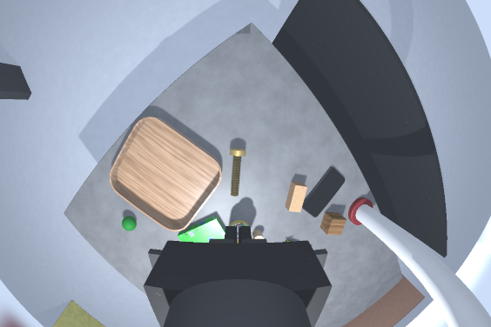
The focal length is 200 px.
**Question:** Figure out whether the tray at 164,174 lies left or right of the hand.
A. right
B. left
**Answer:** B

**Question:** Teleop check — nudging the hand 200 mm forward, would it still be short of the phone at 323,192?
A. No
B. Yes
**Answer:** B

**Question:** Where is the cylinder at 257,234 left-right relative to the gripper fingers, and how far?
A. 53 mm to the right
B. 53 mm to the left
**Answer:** A

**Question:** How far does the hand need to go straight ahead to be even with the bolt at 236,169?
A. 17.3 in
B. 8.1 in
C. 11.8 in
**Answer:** C

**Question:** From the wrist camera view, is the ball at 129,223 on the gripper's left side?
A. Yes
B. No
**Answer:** A

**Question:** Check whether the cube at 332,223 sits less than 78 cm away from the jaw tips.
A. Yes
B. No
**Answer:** A

